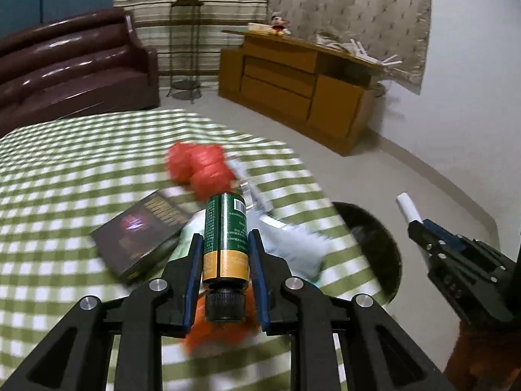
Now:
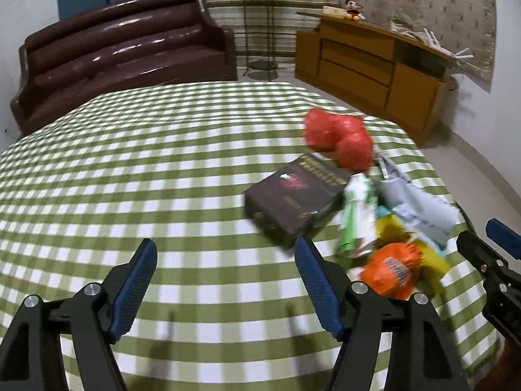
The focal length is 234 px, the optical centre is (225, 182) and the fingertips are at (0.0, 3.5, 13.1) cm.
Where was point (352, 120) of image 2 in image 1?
[209, 151]
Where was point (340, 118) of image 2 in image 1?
[197, 150]
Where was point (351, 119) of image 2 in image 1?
[209, 150]
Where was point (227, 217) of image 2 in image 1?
[82, 257]
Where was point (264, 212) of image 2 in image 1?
[102, 253]
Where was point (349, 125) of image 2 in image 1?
[205, 157]
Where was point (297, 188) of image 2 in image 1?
[135, 229]
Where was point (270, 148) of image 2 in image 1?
[133, 186]
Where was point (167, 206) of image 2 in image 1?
[41, 247]
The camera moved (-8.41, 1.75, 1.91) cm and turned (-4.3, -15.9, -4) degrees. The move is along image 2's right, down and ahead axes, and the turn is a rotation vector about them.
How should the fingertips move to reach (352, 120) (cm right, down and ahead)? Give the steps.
Match in image 1: (209, 151)
Lens distortion: too large to triangulate
Depth ≈ 22.2 cm
Right of the camera ≈ 13.9 cm
Down from the camera ≈ -6.7 cm
Offset = (right, down, depth) - fingertips = (13.9, -6.7, 22.2) - (0.0, 3.5, 13.1) = (13.9, -10.2, 9.1) cm
Would the fingertips close on that exact spot? no
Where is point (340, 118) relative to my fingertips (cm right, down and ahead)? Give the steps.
Match in image 1: (197, 150)
Lens distortion: too large to triangulate
Depth ≈ 22.6 cm
Right of the camera ≈ 12.6 cm
Down from the camera ≈ -6.9 cm
Offset = (right, down, depth) - fingertips = (12.6, -6.9, 22.6) - (0.0, 3.5, 13.1) = (12.6, -10.4, 9.5) cm
Would the fingertips close on that exact spot? no
